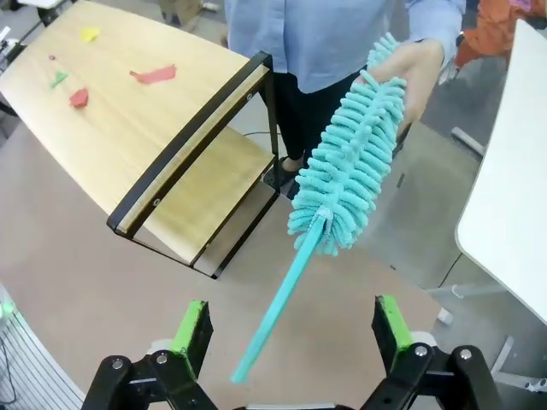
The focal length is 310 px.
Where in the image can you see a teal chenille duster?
[347,179]

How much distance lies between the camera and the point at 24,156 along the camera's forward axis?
793mm

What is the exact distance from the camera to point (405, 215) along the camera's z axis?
52.90 inches

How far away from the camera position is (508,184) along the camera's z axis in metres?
0.51

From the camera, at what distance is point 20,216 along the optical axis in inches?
28.66

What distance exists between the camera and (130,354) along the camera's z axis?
0.57m

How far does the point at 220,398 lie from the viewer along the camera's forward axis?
0.55 metres

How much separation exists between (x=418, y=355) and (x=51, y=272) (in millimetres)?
833

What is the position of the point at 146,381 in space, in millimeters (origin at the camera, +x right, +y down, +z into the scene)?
(-38, 54, 86)

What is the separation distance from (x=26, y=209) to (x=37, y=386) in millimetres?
554

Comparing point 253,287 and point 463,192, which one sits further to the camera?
point 463,192

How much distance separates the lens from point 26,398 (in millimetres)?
660

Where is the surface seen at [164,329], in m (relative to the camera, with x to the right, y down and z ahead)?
(-0.203, 0.233, 0.580)

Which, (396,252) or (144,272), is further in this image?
(396,252)

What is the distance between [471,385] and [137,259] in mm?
650

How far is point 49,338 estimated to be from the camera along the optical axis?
605mm

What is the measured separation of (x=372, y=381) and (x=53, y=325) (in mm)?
744

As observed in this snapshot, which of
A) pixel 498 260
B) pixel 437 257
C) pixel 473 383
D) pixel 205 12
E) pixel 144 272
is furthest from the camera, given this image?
pixel 205 12
